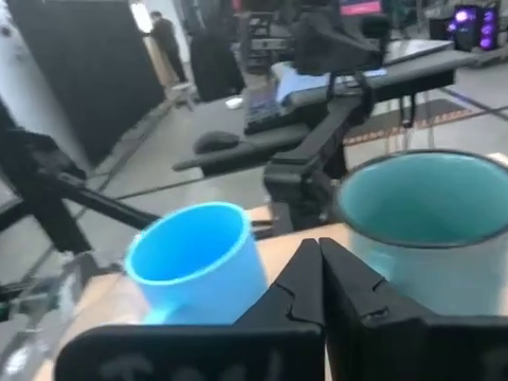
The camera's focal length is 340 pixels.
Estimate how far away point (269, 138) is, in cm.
84.0
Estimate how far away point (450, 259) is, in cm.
17.3
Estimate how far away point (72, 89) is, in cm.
327.7
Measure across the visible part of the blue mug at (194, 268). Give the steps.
True size ≈ 7.5 cm
Edges: (138, 285), (257, 251)
Size in pixels = √((257 - 138)² + (285 - 251)²) = 124 px
